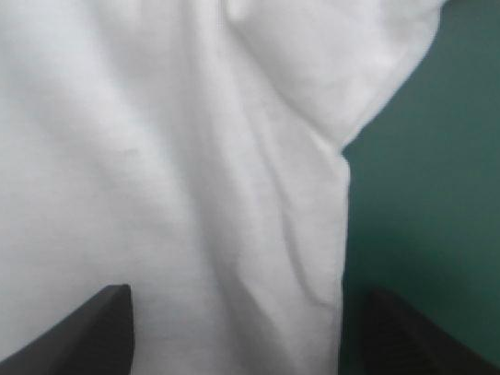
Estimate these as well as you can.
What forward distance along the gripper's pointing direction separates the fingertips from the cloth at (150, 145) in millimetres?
17 mm
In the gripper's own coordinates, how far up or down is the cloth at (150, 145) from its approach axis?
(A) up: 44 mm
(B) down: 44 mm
A
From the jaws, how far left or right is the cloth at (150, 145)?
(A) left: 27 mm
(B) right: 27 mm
A
